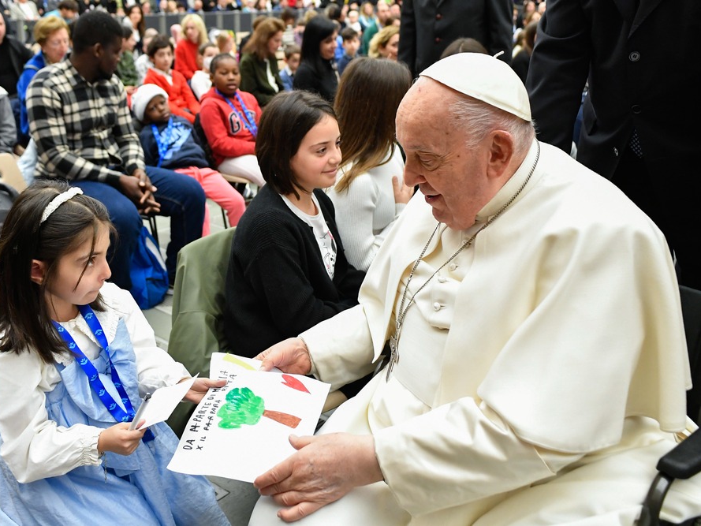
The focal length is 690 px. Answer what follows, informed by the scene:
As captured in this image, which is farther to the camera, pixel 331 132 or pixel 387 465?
pixel 331 132

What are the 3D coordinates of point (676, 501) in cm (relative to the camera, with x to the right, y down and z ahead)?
(65, 47, 138)

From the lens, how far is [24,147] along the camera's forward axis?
615cm

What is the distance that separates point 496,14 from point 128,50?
553cm

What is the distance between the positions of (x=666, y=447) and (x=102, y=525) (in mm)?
1356

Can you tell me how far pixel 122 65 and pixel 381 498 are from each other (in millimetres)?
7793

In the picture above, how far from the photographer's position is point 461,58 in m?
1.58

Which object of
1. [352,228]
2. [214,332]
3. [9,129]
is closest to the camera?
[214,332]

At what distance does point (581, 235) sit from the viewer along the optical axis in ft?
4.90

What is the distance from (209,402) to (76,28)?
9.40 ft

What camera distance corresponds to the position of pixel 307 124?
244cm

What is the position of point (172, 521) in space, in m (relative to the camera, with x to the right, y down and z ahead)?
(-0.49, 0.71, 1.88)

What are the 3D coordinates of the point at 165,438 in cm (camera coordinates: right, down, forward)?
(-53, 50, 197)

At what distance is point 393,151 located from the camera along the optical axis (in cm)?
306

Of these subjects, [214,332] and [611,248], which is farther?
[214,332]

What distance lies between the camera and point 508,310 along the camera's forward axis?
1560mm

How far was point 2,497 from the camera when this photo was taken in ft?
5.64

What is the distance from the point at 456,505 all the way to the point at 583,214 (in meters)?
0.70

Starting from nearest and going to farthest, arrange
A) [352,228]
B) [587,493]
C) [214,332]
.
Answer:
[587,493]
[214,332]
[352,228]

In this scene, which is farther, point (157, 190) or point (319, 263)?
point (157, 190)

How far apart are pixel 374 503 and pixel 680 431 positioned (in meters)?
0.70

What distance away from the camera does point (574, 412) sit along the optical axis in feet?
4.59

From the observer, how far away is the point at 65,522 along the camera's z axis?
1.69m
